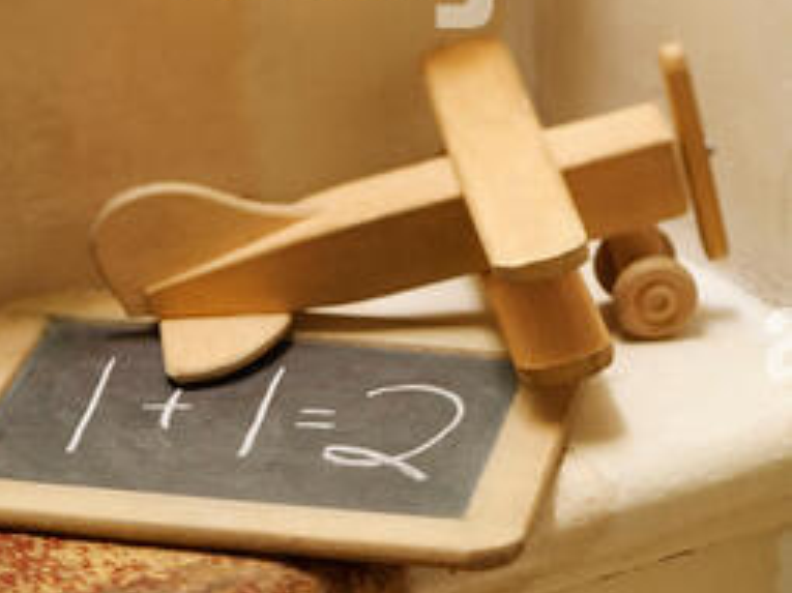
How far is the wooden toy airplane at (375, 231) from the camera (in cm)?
154.8
